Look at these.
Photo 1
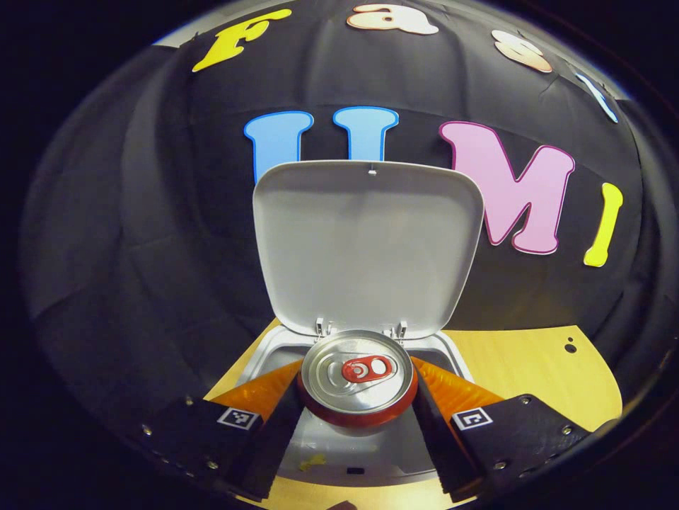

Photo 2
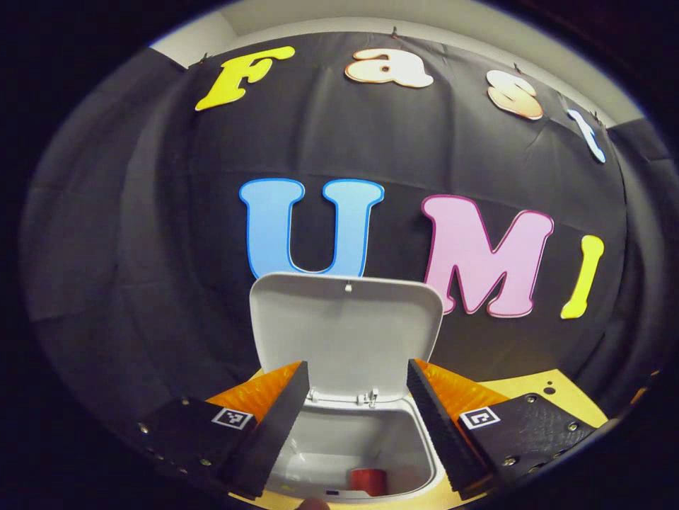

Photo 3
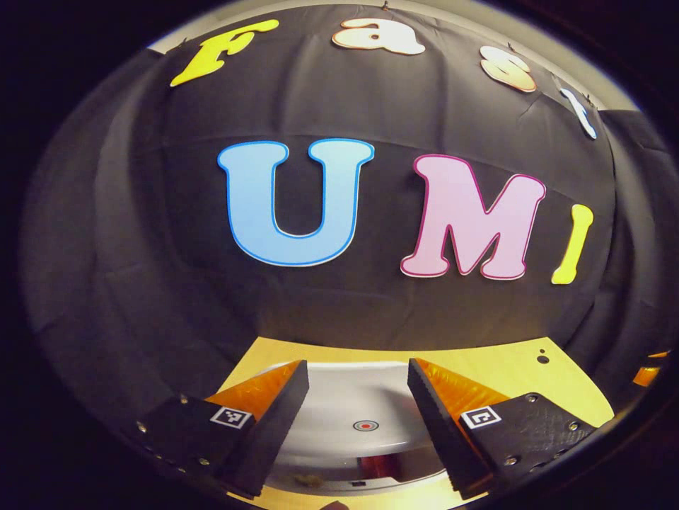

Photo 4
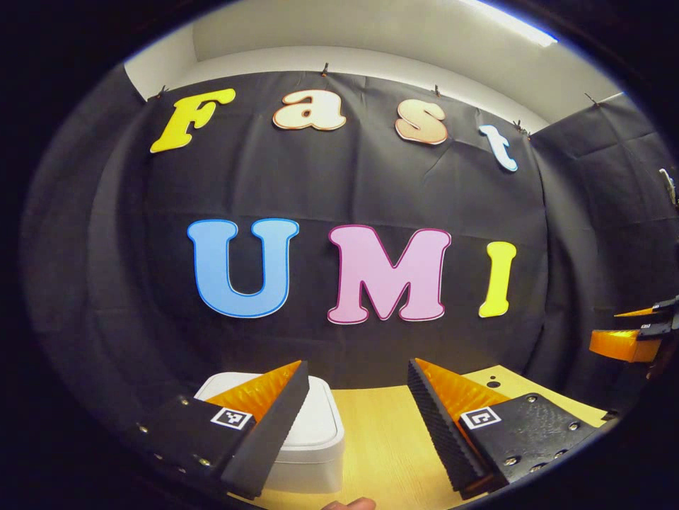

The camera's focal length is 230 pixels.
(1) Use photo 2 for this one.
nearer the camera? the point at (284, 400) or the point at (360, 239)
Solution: The point at (284, 400)
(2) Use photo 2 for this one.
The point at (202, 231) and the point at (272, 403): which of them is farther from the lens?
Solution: The point at (202, 231)
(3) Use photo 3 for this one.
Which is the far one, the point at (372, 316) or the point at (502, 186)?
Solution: The point at (372, 316)
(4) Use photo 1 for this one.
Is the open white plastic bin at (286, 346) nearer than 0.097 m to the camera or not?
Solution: Nope
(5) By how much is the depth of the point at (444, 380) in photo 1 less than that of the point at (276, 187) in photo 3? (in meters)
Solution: 0.350 m
